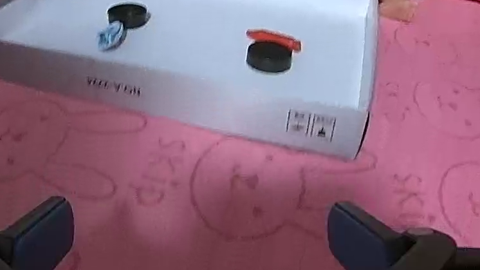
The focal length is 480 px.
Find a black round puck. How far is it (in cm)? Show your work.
Pixel: (130, 14)
Endpoints: (108, 16), (149, 16)
Size in pixels = 149 - 108 = 41 px
Real size ~ 3.5 cm
Depth = focal length * real size / size in pixels = 480 * 3.5 / 41 = 41.0 cm
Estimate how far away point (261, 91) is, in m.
0.262
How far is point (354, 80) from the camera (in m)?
0.339
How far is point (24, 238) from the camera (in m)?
0.099
